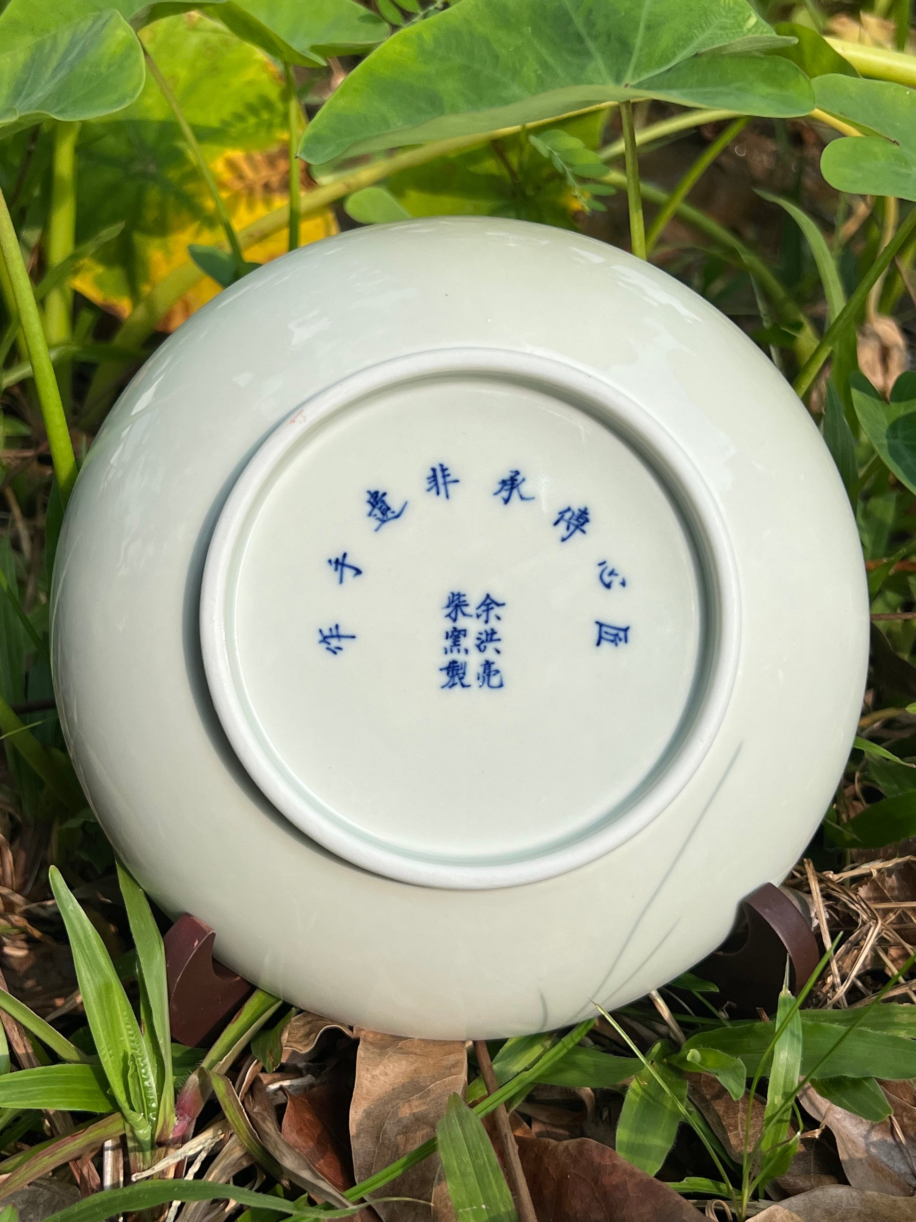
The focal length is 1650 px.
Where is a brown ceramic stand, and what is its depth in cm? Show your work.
Position in the image: (727, 966)
Opposite edges: (170, 985), (815, 951)
Span in the image = sqrt((815 - 170)^2 + (985 - 951)^2) = 646 px
True span: about 15.8 cm
Depth = focal length * true span / span in the image = 1650 * 15.8 / 646 = 40.4 cm
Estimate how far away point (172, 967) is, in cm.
38.9
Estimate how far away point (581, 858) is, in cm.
35.9
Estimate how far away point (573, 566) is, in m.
0.37
